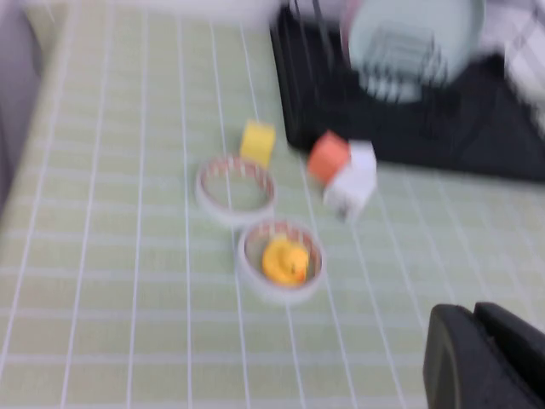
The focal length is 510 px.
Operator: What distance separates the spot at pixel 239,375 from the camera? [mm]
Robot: 447
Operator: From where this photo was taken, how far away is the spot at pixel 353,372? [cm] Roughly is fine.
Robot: 48
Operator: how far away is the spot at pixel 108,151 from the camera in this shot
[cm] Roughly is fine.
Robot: 57
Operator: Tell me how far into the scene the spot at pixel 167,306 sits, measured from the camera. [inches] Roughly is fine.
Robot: 19
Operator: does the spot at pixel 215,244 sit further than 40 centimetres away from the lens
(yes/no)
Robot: yes
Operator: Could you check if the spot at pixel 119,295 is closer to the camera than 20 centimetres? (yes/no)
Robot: no
